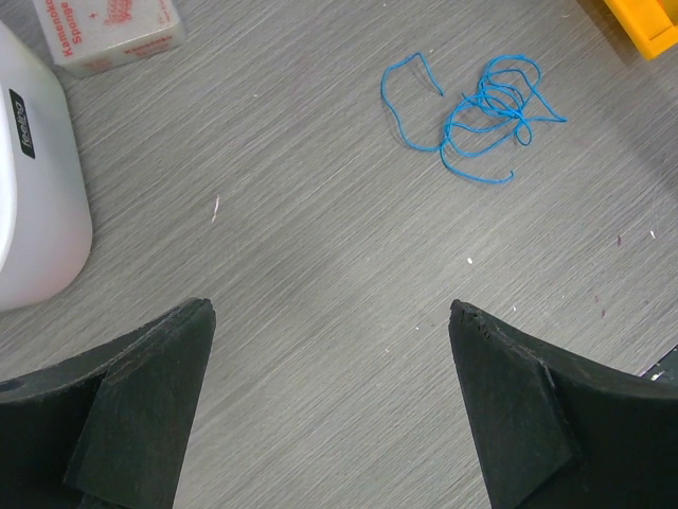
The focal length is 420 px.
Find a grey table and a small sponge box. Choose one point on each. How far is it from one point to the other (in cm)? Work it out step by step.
Grey table: pixel (318, 244), depth ~ 38.2 cm
Small sponge box: pixel (106, 32), depth ~ 35.6 cm
Gap in the image plane ~ 25.8 cm
Depth gap = 38.2 - 35.6 = 2.6 cm
Straight-line distance = sqrt(gap in the image plane**2 + depth gap**2) = sqrt(25.8**2 + 2.6**2) = 25.9 cm
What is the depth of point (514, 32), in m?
0.406
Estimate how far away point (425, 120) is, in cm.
39.5
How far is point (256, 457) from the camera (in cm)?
36.8
